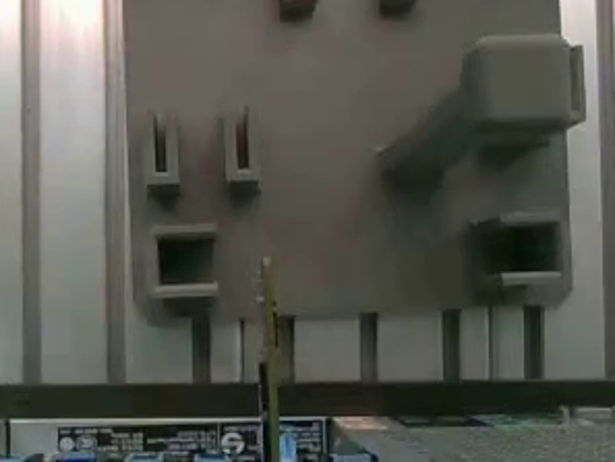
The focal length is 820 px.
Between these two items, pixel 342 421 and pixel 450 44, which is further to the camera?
pixel 450 44

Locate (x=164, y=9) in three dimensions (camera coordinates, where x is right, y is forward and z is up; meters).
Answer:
(-0.067, 0.389, 0.103)

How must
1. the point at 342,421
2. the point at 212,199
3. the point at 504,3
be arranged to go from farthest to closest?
the point at 504,3
the point at 212,199
the point at 342,421

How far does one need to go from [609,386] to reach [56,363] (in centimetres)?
25.6

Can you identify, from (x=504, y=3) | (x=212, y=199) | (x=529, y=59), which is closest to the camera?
(x=529, y=59)

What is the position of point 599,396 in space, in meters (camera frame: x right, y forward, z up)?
(0.132, 0.382, -0.076)

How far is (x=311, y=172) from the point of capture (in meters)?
0.389

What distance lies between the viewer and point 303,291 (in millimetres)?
384

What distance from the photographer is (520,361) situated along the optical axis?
1.311 ft

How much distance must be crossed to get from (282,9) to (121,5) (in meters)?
0.076

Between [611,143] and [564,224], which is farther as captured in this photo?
[611,143]

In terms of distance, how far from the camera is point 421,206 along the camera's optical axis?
0.394 meters

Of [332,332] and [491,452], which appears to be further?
[332,332]

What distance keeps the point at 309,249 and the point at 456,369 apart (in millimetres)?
91

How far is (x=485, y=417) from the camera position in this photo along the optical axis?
36.9 cm

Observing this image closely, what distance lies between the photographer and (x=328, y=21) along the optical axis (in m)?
0.397

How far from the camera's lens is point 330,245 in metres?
0.387

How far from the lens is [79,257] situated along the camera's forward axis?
1.241 ft

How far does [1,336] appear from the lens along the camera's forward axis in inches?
14.56

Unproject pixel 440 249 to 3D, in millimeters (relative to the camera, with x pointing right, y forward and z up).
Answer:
(61, 393, -9)

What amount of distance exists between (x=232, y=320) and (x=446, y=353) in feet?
0.337

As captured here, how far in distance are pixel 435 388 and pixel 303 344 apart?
0.209 ft

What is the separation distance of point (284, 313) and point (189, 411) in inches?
2.48
